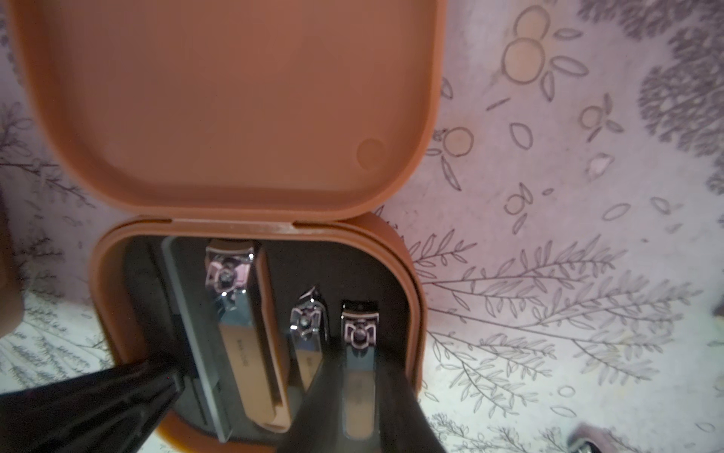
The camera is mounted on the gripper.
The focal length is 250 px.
For the brown nail clipper set case at <245, 120> to come late in a sideways sweep across the picture, which side should the sweep start on, right or left? right
If someone looks at this photo as it is, which side, right or left, should they search for the brown nail clipper set case at <245, 120>? left
